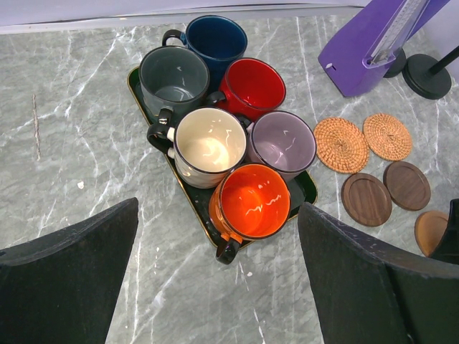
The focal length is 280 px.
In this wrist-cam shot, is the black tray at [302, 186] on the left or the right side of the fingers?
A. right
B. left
A
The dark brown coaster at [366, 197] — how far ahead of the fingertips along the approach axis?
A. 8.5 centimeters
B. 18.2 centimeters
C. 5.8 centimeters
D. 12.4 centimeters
B
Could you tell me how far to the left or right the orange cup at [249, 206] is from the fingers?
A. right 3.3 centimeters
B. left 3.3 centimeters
A
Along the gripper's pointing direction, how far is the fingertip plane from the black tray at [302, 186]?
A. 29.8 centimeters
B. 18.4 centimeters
B
